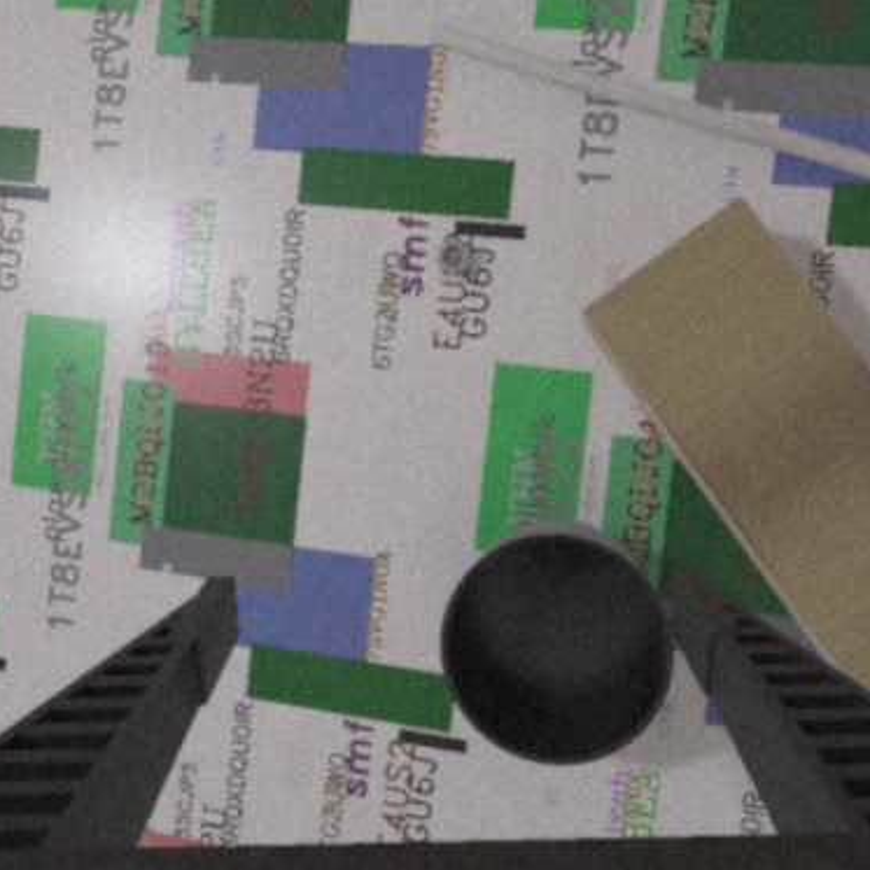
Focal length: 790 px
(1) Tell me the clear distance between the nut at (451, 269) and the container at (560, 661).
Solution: 7.9 centimetres
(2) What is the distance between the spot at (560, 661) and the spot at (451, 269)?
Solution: 12.2 centimetres
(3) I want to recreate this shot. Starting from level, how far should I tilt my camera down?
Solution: 79 deg
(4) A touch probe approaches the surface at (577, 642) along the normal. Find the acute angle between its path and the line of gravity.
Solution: 0 deg
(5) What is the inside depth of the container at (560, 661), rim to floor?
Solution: 2.9 centimetres
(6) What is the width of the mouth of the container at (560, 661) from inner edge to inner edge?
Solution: 5.8 centimetres
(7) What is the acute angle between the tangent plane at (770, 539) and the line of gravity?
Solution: 89 deg
